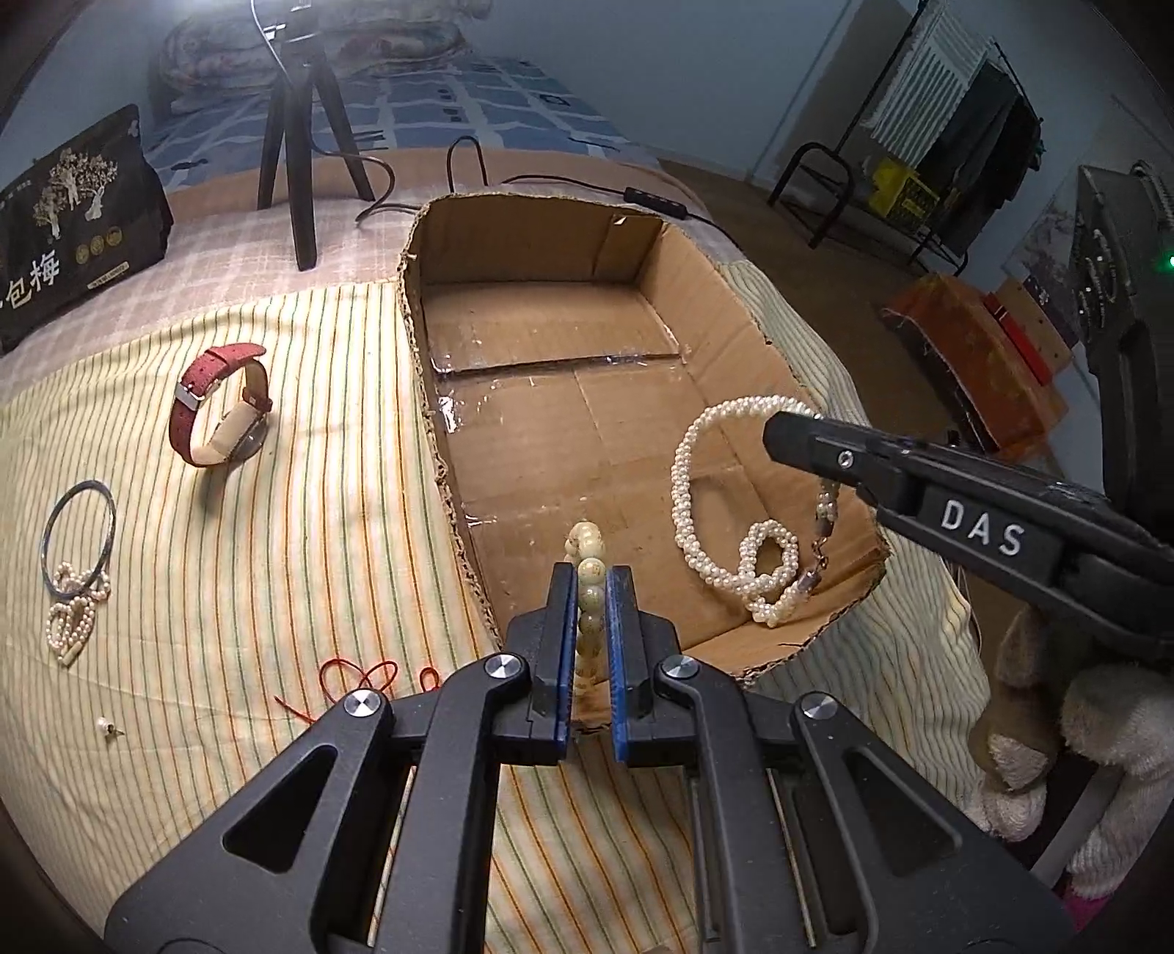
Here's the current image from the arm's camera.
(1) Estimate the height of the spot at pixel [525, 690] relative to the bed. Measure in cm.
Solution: Roughly 9.7 centimetres
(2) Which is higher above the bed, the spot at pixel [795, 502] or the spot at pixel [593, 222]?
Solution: The spot at pixel [593, 222]
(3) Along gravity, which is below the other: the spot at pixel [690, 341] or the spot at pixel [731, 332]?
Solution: The spot at pixel [690, 341]
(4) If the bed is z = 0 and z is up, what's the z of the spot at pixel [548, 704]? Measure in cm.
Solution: Roughly 10.0 centimetres
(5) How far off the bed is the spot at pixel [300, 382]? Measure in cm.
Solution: Roughly 0.0 centimetres
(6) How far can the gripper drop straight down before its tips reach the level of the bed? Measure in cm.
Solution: Roughly 6.0 centimetres
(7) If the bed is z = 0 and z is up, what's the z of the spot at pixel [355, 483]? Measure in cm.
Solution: Roughly 0.0 centimetres
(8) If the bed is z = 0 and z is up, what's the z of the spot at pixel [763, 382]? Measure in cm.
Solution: Roughly 4.5 centimetres
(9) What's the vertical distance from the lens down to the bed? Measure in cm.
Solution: Roughly 18.4 centimetres
